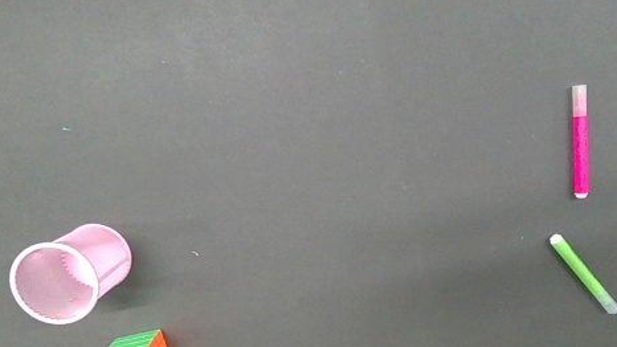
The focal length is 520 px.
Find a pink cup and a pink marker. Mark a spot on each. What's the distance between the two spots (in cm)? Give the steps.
Pink cup: pixel (60, 276), depth ≈ 58.6 cm
Pink marker: pixel (579, 92), depth ≈ 58.5 cm
Gap across the image ≈ 63.2 cm
Depth gap = 58.6 - 58.5 = 0.1 cm
Straight-line distance = sqrt(gap across the image^2 + depth gap^2) = sqrt(63.2^2 + 0.1^2) = 63.2 cm
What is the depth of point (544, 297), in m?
0.648
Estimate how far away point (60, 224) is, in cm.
61.3
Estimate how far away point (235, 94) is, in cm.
58.1
